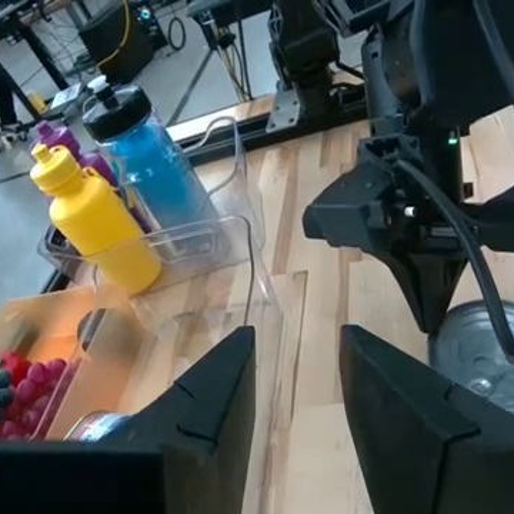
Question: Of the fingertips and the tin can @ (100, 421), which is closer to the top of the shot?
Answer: the fingertips

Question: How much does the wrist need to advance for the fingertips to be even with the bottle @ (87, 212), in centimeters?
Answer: approx. 38.0 cm

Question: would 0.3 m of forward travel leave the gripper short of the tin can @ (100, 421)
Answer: no

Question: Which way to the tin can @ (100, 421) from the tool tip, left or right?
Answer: left

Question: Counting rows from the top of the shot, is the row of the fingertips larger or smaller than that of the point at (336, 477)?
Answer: smaller

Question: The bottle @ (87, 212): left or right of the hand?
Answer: left

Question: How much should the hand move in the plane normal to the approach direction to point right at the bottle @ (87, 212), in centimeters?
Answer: left 19.2 cm, down 6.3 cm

